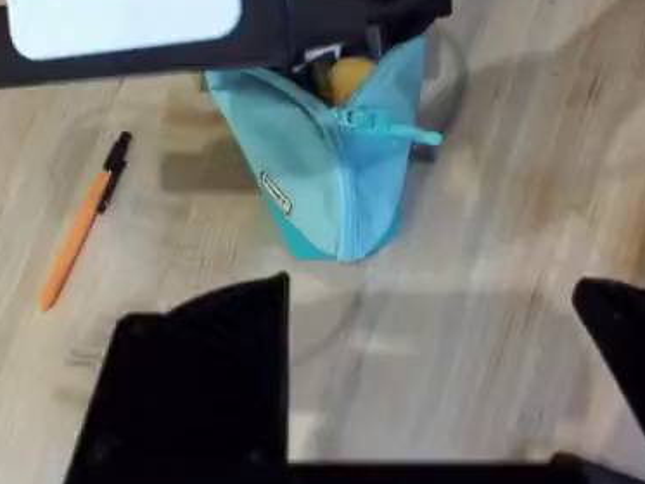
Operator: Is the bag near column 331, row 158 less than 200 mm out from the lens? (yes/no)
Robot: no
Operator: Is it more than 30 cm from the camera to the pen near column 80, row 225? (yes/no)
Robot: yes
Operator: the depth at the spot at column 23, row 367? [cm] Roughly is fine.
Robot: roughly 45 cm
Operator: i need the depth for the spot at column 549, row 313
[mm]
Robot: roughly 427 mm
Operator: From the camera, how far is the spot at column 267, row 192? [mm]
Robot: roughly 436 mm
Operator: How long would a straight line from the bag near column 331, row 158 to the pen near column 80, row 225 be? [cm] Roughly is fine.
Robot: roughly 21 cm
